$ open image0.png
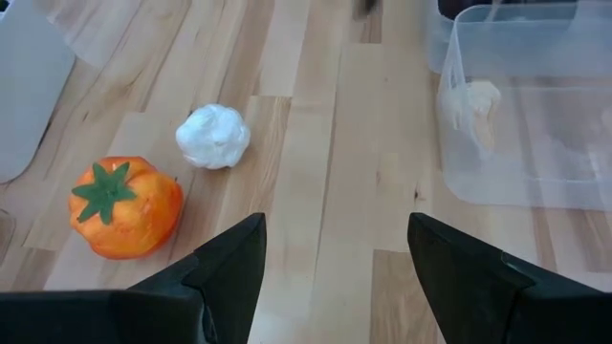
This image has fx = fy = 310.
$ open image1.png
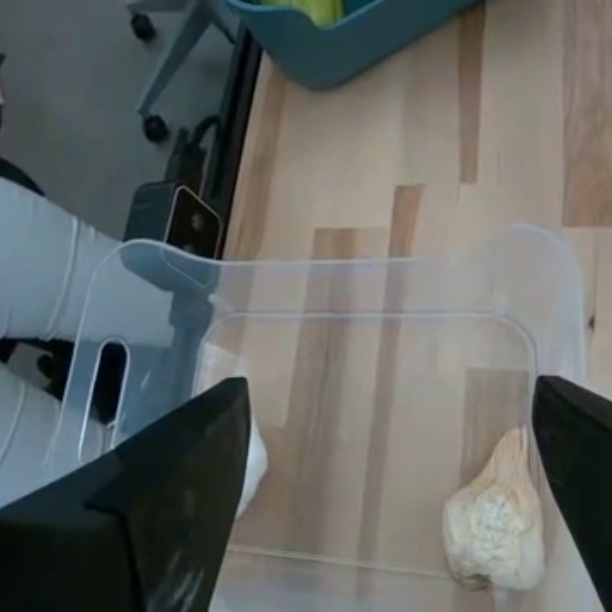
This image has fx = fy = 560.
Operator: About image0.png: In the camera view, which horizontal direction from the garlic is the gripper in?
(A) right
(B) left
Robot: A
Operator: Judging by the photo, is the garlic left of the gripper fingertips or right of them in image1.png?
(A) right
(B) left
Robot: A
